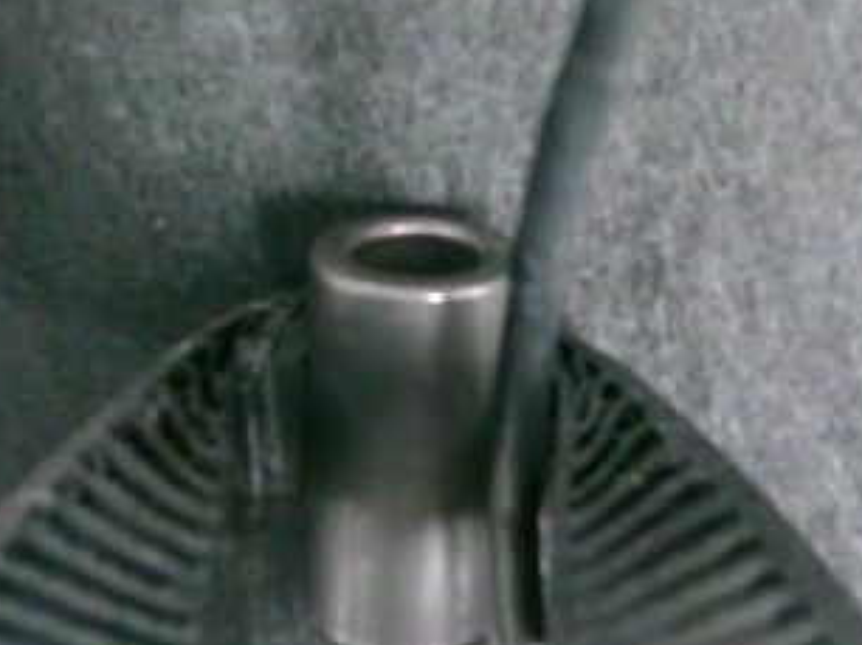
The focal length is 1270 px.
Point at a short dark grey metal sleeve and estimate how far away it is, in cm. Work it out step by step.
Position in the image: (404, 443)
Edges: (299, 430), (488, 440)
Span in pixels = sqrt((488 - 299)^2 + (440 - 430)^2) = 189 px
True span ≈ 1.7 cm
Distance = focal length * true span / span in pixels = 1270 * 1.7 / 189 = 11.4 cm
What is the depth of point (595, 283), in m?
0.127
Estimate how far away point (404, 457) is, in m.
0.113
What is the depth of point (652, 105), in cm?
12.2
